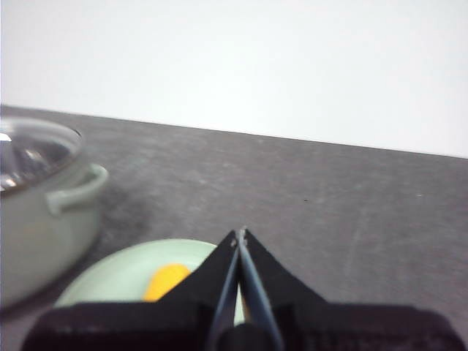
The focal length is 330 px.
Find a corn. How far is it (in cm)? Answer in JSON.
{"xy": [167, 281], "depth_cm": 33.0}
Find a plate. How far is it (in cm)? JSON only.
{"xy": [118, 274], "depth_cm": 37.5}
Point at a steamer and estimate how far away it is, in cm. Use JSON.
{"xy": [36, 220], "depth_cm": 31.2}
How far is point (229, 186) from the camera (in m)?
0.59
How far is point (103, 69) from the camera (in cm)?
86.2
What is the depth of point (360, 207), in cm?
53.4
